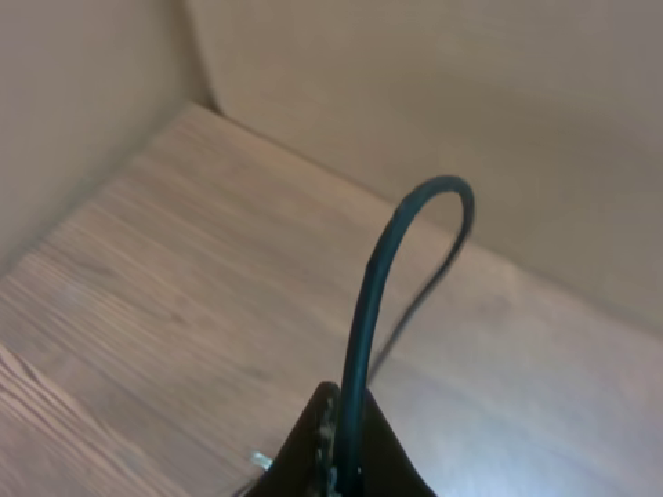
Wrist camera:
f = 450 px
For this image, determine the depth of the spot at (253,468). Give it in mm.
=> 415 millimeters
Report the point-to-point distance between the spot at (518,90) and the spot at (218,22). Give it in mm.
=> 346 millimeters
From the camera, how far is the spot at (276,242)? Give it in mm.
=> 531 millimeters
